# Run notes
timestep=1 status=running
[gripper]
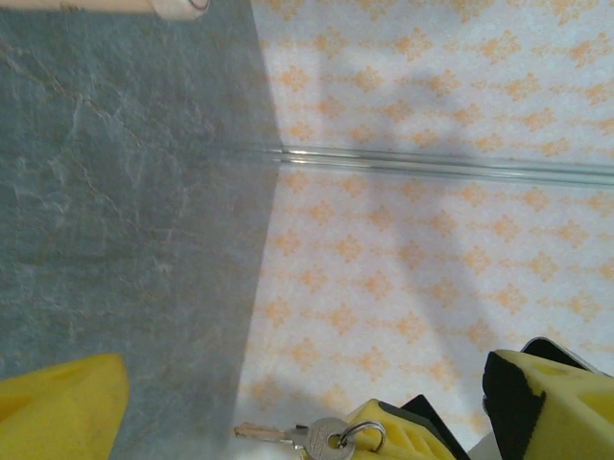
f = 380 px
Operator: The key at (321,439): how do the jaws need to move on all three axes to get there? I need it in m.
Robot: right 0.004 m, down 0.028 m and forward 0.001 m
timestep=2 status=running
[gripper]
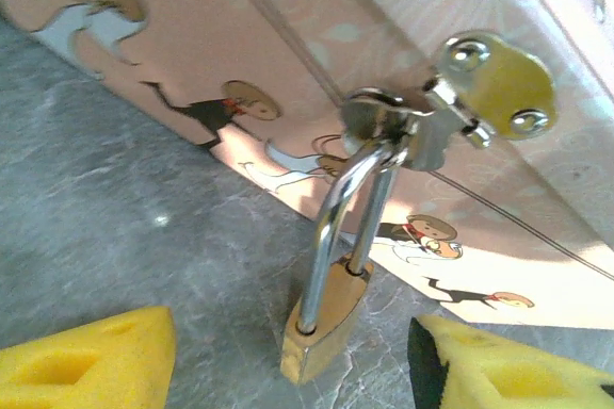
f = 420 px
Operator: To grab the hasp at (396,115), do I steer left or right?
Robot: right
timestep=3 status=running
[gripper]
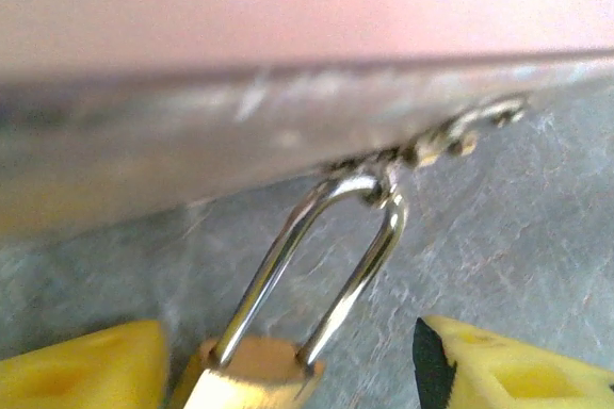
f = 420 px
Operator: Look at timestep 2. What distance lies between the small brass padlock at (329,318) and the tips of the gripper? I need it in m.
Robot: 0.013 m
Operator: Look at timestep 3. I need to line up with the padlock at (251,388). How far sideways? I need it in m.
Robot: left 0.008 m
